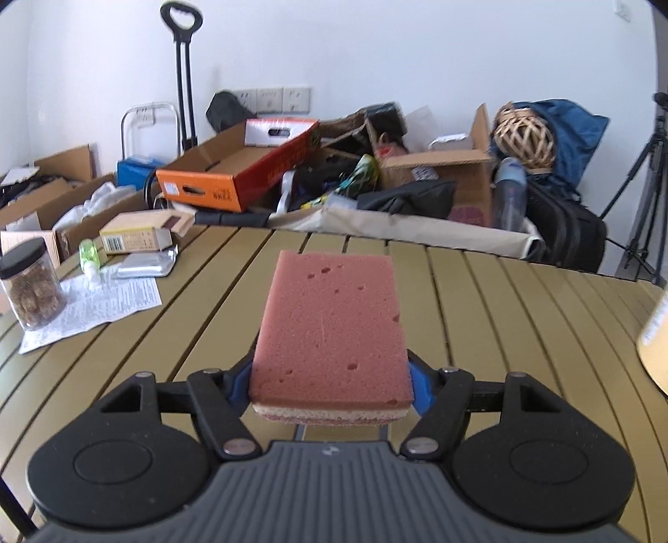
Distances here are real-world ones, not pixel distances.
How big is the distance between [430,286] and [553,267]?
0.859 feet

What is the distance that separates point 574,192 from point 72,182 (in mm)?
1950

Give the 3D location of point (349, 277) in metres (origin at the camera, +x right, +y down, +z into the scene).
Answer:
(0.009, -0.001, 0.160)

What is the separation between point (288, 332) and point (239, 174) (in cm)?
43.8

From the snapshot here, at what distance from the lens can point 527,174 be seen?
719mm

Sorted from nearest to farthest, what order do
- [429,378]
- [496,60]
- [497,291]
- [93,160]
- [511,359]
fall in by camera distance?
[429,378] < [511,359] < [497,291] < [496,60] < [93,160]

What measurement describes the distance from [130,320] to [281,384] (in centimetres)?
27.4

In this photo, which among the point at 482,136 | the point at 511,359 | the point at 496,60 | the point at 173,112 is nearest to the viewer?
the point at 511,359

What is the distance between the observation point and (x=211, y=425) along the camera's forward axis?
0.067 metres

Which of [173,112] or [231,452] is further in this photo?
[173,112]

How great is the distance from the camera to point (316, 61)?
0.797 m

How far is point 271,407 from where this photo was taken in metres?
0.109

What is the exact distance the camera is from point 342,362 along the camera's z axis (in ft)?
0.397

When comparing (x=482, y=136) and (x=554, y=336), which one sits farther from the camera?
(x=482, y=136)

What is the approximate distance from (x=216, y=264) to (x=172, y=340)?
5.92 inches

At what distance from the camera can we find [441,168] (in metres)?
0.550

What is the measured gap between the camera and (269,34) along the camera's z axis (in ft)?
2.475

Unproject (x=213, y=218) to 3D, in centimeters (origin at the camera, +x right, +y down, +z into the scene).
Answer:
(-22.4, -11.5, 55.1)

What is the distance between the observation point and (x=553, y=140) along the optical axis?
65.0 centimetres

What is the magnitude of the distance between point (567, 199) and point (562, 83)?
462mm

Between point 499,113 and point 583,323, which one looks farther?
point 499,113

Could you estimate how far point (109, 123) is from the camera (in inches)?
36.66

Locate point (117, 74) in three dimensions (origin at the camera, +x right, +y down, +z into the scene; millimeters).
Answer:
(-856, -816, 816)
